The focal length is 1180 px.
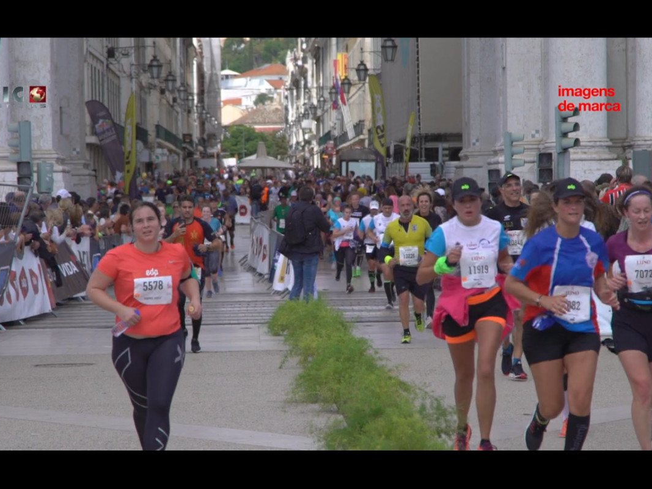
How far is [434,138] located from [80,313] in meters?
37.0

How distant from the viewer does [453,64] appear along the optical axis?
176 feet

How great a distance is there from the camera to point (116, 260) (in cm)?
705

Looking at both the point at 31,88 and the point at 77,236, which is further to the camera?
the point at 31,88

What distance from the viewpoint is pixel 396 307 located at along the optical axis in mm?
18061

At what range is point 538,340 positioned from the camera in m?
6.76

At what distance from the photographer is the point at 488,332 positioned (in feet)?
25.4

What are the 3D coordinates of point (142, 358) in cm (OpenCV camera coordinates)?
(-107, 66, 687)

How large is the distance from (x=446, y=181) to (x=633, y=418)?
23724 mm

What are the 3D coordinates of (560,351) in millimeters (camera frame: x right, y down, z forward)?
(1333, 606, 6709)

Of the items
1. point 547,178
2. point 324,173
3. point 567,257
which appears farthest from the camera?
point 324,173

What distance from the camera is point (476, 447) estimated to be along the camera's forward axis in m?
8.01

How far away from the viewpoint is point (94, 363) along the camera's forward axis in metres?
12.8

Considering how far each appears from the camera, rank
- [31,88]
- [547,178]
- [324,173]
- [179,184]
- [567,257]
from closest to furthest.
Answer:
[567,257] < [547,178] < [31,88] < [179,184] < [324,173]

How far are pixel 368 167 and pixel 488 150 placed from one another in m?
23.5

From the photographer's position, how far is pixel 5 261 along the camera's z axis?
1533 centimetres

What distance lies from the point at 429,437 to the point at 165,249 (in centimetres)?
197

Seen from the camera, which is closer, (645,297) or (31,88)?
(645,297)

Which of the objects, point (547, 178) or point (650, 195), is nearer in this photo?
point (650, 195)

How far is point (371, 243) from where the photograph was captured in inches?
816

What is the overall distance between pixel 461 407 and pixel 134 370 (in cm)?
227

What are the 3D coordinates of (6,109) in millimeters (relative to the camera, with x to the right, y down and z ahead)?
(-6795, -2878, 25137)

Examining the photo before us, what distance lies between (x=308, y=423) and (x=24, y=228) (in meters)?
9.29
